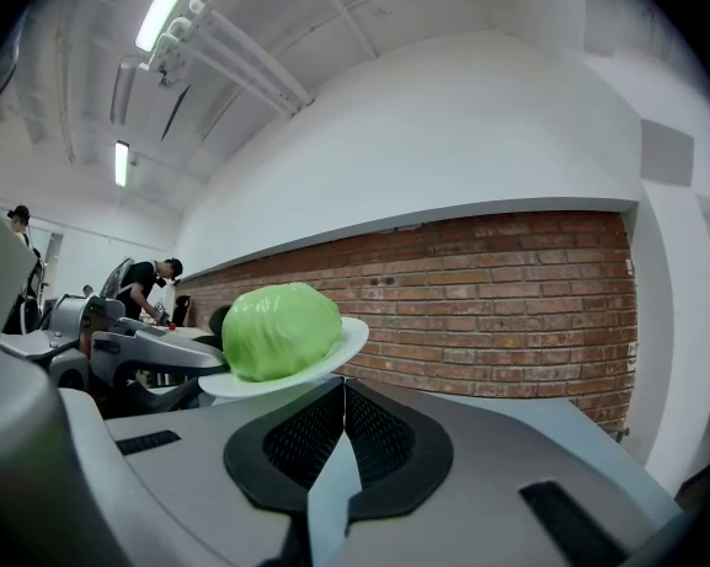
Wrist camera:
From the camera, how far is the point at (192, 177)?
Roughly 86.4 inches.

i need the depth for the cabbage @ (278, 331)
Looks like 4.4 inches.

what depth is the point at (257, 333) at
4.4 inches.

